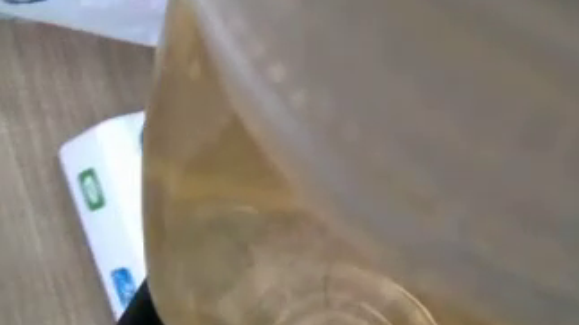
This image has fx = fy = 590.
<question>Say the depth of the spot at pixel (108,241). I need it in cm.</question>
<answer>about 26.2 cm</answer>
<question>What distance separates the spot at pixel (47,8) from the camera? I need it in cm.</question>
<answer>about 23.6 cm</answer>
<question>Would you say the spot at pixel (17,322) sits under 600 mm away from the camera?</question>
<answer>yes</answer>
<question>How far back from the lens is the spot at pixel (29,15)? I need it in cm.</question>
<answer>about 24.0 cm</answer>
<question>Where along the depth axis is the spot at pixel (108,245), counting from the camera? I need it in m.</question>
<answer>about 0.263 m</answer>
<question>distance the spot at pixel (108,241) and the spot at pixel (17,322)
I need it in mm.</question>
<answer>about 50 mm</answer>
